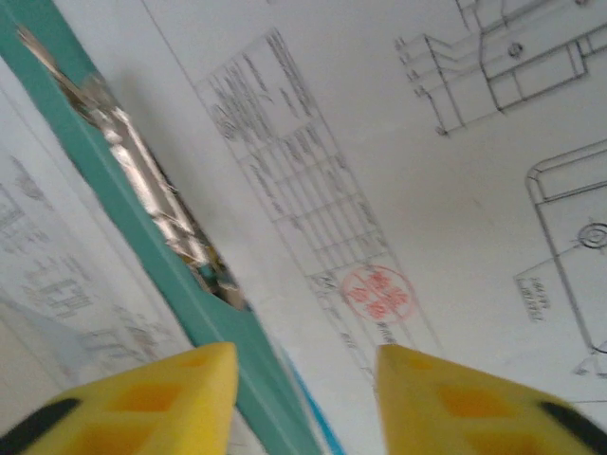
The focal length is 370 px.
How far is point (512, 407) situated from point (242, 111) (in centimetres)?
10.7

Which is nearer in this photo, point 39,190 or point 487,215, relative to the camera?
point 487,215

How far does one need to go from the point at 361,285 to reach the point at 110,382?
8.8 centimetres

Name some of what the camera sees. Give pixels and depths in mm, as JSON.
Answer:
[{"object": "metal clip", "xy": [153, 190], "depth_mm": 134}]

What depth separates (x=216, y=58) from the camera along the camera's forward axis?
0.12 m

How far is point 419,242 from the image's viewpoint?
0.387ft

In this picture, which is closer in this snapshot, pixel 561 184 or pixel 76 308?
pixel 561 184

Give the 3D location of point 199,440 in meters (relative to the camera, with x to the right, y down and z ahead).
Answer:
(-0.018, 0.037, 0.065)

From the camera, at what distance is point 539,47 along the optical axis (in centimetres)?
8.4

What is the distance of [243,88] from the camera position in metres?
0.12

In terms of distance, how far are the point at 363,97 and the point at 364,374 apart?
0.367 ft

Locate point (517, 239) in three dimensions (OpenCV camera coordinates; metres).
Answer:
(0.061, 0.003, 0.105)

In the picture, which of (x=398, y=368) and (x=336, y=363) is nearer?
(x=398, y=368)

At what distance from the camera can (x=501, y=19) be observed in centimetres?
8.4

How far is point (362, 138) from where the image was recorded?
0.11 meters

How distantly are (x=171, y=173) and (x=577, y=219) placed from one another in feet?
0.45

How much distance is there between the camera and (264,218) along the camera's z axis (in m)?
0.14

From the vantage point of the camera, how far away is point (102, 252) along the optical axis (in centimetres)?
19.6
